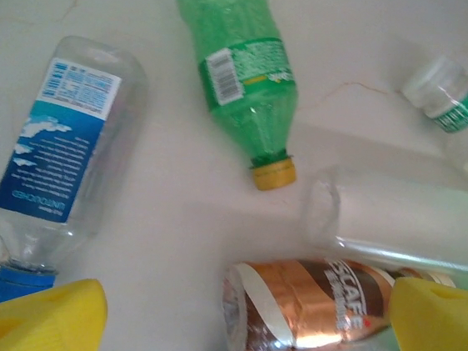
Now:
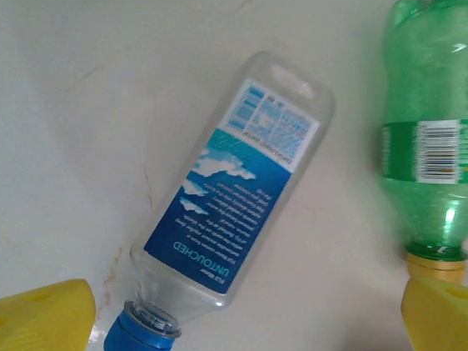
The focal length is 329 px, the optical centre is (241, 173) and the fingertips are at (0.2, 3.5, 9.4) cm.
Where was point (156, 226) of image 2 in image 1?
out of view
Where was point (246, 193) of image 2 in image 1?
[66, 142]
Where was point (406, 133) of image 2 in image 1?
[204, 70]
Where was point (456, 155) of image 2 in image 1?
[235, 75]
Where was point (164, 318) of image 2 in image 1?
[36, 261]
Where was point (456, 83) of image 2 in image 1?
[222, 20]
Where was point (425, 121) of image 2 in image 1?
[208, 55]
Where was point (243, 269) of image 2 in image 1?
[80, 202]
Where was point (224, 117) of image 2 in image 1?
[40, 91]
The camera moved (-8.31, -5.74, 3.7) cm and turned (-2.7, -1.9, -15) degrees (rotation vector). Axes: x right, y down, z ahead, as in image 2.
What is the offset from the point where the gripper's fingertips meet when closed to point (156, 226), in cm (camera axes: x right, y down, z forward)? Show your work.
Same point in image 1: out of view, so can't triangulate
Depth by eye ≈ 13.9 cm
Right of the camera = (x − centre x) × depth ÷ focal length = (156 − 241) × 13.9 ÷ 329 = -3.6 cm
Down from the camera = (y − centre y) × depth ÷ focal length = (226 − 173) × 13.9 ÷ 329 = 2.2 cm
Offset = (right, down, depth) − fingertips = (-3.6, 2.2, 13.9) − (0.2, 3.5, 9.4) = (-3.8, -1.3, 4.5) cm
If I closed now, would that point be between the fingertips? no
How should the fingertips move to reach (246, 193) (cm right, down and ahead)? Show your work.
Same point in image 1: (66, 142)
Lens distortion: small
Without the rotation = (66, 142) rotated by (2.7, 1.9, 15) degrees = (94, 84)
Disparity in x = 94 − 246 = -152 px
Pixels from centre = 94 − 241 = -147 px
Depth = (focal length × move right − pixels from centre × move ahead) ÷ disparity = (329 × (-8.31) − (-147) × 3.7) ÷ (-152) = (-2733.99 − (-543.9)) ÷ (-152) = -2190.09 ÷ (-152) = 14.4 cm
Right of the camera = (x − centre x) × depth ÷ focal length = (246 − 241) × 14.4 ÷ 329 = 0.2 cm
Down from the camera = (y − centre y) × depth ÷ focal length = (193 − 173) × 14.4 ÷ 329 = 0.9 cm
Offset = (right, down, depth) − fingertips = (0.2, 0.9, 14.4) − (0.2, 3.5, 9.4) = (0.0, -2.6, 5.0) cm
If I closed now, would that point be between the fingertips? no
